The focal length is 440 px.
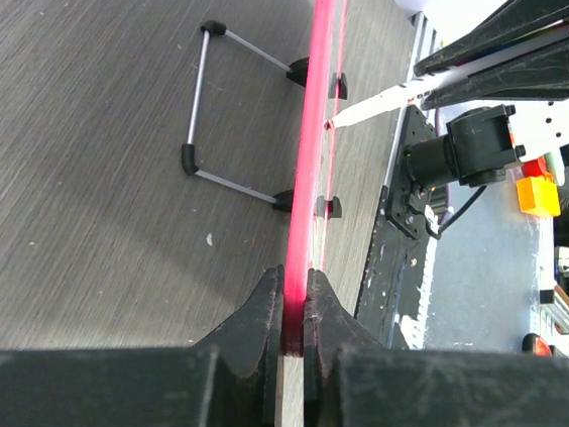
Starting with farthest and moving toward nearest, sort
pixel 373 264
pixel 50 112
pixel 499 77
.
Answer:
pixel 373 264, pixel 50 112, pixel 499 77

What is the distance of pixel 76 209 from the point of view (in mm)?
300

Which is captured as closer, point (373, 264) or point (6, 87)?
point (6, 87)

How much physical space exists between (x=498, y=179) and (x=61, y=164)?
44.8cm

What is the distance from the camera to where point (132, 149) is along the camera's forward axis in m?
0.337

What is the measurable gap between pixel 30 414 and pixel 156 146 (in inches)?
13.30

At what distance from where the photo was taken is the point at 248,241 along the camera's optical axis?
1.287 feet

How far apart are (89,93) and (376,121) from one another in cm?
36.6

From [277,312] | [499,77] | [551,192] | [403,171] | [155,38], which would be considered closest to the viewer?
[277,312]

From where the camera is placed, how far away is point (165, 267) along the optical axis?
0.335 metres

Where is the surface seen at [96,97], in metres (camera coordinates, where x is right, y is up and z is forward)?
(-0.138, 0.085, 0.327)

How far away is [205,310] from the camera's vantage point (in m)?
0.349

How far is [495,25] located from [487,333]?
59.7 cm

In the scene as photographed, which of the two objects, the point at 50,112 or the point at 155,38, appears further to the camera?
the point at 155,38

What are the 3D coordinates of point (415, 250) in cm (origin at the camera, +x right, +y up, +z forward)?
(17.2, -4.9, 56.8)

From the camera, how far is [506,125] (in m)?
0.478

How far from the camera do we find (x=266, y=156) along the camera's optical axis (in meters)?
0.429

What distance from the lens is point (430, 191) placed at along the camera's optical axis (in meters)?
0.614

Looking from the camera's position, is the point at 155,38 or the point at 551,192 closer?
the point at 155,38

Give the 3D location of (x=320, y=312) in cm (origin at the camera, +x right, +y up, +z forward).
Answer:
(0.8, -2.3, 10.1)

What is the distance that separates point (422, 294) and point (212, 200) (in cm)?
32.5

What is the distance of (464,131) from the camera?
0.502 m

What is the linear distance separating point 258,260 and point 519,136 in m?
0.319
